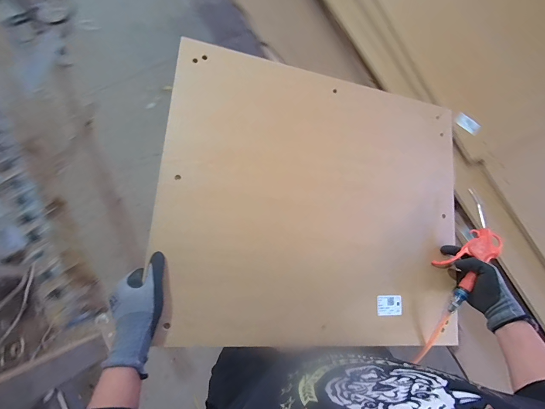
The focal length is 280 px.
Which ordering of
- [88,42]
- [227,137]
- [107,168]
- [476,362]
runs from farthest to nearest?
[88,42]
[107,168]
[476,362]
[227,137]

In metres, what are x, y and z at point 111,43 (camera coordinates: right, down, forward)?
(-0.989, -0.991, 1.753)

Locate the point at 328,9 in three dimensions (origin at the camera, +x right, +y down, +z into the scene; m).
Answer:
(0.204, -0.703, 1.027)

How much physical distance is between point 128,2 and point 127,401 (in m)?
2.12

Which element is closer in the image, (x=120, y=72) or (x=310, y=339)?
(x=310, y=339)

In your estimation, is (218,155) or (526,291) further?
(526,291)

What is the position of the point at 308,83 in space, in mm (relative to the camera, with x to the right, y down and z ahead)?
(77, -264, 619)

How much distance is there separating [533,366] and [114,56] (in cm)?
226.0

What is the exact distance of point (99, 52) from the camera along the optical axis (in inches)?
67.25

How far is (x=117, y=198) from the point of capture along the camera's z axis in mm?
1482

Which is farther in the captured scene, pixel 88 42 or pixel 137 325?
pixel 88 42

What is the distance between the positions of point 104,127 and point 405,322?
5.300 ft

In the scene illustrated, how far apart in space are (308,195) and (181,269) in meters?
0.29

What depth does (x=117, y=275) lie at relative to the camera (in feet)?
4.68

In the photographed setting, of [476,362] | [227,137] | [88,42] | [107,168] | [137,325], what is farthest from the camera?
[88,42]

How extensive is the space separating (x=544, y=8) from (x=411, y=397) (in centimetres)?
147.1

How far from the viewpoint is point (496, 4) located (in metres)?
1.14

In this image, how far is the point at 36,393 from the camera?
102.0 centimetres

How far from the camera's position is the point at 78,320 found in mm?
531

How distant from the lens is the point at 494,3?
1.14 meters

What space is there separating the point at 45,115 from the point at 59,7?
2.235 ft

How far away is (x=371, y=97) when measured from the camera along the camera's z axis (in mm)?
661

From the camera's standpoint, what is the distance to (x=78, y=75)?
1643mm
